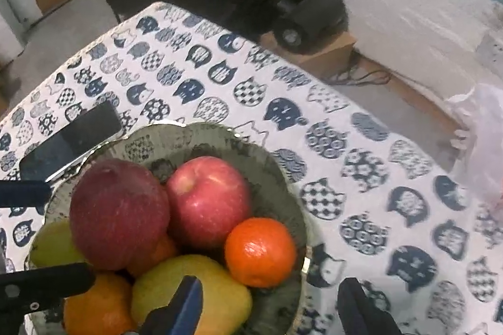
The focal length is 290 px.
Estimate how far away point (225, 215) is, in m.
0.203
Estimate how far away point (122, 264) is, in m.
0.166
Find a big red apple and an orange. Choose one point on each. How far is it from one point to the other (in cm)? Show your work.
Big red apple: pixel (209, 196), depth ≈ 20.2 cm
Orange: pixel (258, 249), depth ≈ 18.4 cm
Gap across the image ≈ 5.0 cm
Depth gap = 20.2 - 18.4 = 1.8 cm
Distance = sqrt(gap across the image^2 + depth gap^2) = sqrt(5.0^2 + 1.8^2) = 5.3 cm
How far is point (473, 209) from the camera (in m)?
0.218
